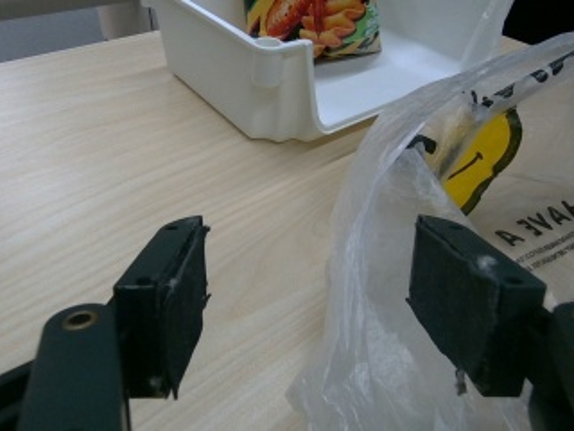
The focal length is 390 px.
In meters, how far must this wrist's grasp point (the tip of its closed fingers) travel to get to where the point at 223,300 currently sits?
0.100

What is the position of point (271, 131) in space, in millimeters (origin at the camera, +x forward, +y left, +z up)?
(284, 11, 61)

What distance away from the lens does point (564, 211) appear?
0.256 metres

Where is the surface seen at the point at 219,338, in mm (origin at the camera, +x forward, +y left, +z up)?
(184, 32, -58)

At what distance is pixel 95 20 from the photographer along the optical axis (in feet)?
6.270

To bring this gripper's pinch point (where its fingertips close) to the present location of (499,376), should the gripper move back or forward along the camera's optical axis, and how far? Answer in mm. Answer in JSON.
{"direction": "back", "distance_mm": 40}

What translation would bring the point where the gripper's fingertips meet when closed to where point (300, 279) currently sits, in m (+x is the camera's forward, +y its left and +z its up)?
(0.098, 0.000, -0.027)

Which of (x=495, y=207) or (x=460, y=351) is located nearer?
(x=460, y=351)

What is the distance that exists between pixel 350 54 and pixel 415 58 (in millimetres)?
80

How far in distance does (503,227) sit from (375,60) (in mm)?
244

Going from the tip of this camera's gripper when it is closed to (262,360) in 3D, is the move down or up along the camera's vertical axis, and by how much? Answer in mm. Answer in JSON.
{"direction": "down", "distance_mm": 59}

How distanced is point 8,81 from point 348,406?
0.378m

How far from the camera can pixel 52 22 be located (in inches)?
70.88

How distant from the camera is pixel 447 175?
19.2 centimetres

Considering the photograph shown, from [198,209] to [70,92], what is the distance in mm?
188

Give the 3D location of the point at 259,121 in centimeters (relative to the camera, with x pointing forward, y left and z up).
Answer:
(27.8, 2.0, 6.7)

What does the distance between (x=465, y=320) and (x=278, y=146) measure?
9.19 inches

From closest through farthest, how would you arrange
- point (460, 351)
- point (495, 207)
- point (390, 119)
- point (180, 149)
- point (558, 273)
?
point (460, 351)
point (390, 119)
point (558, 273)
point (495, 207)
point (180, 149)

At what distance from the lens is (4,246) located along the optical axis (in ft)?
0.688

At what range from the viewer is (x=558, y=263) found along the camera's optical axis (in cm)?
23.0

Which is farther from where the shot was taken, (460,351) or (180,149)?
(180,149)

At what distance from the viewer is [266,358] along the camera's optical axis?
0.586ft

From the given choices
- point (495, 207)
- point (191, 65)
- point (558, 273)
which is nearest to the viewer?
point (558, 273)

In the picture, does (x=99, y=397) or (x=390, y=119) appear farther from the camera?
(x=390, y=119)

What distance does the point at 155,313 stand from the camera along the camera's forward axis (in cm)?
6.6

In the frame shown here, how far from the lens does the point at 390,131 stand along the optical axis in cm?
16.4

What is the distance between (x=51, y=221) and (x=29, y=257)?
0.088 ft
